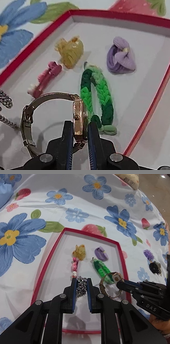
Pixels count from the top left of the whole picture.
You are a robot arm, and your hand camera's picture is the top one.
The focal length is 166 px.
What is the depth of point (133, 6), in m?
0.258
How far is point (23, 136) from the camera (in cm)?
13.7
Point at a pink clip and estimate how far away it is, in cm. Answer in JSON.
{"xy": [45, 77], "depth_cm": 22.1}
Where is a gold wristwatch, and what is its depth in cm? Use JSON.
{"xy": [48, 115], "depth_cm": 19.3}
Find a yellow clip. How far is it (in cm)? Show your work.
Position in the image: (70, 52)
Edge pixels: (59, 54), (83, 51)
Span in the image = sqrt((83 - 59)**2 + (54 - 51)**2) = 24 px
True span ~ 3.5 cm
Depth = focal length * true span / span in the image = 166 * 3.5 / 24 = 24.2 cm
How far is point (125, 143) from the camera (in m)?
0.142
